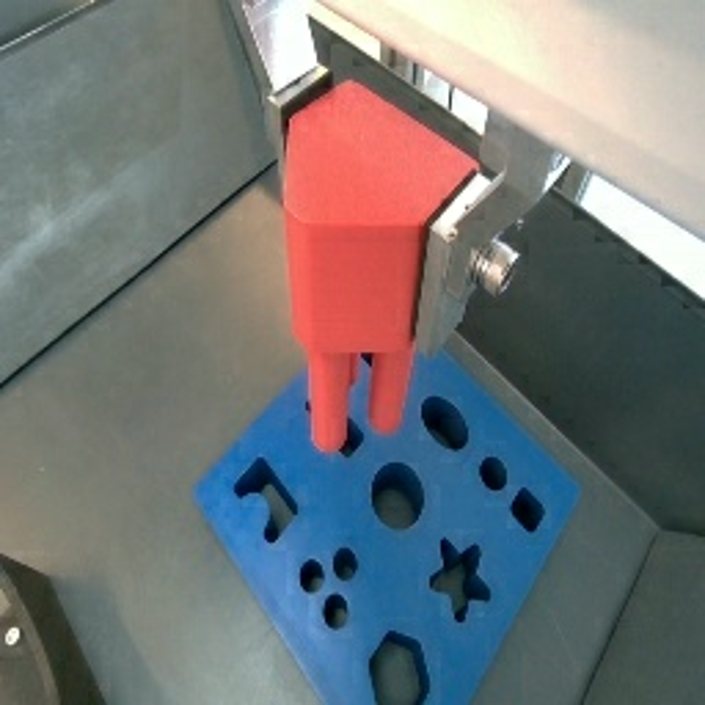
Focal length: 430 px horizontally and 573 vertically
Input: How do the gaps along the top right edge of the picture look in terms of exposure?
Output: Very bright and washed out
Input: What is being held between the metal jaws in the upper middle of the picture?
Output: It is a red block with rounded pegs sticking out of its underside.
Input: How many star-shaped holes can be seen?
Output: One
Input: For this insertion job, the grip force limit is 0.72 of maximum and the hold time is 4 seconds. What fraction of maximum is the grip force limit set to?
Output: The grip force limit is set to 0.72 of maximum.
Input: Need depth of the blue board at (386,538) from the camera.
Output: About 13.2 inches
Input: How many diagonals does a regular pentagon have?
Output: Five diagonals
